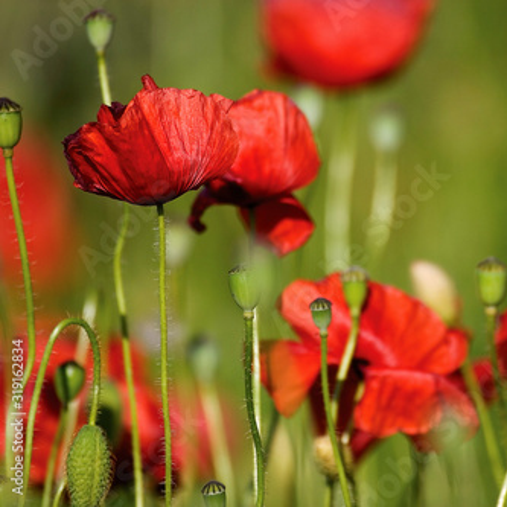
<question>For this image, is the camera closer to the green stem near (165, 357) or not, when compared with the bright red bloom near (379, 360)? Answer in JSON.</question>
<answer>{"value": true}</answer>
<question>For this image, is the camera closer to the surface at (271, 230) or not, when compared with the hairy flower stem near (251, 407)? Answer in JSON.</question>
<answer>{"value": false}</answer>
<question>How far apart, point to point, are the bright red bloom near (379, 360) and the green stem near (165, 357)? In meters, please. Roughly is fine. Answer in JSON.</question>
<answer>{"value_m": 0.11}</answer>
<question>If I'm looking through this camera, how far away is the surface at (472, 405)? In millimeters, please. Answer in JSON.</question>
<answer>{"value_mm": 635}</answer>
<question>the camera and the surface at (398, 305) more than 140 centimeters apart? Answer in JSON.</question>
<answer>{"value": false}</answer>
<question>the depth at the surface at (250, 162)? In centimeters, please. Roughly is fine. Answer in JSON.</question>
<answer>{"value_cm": 64}</answer>
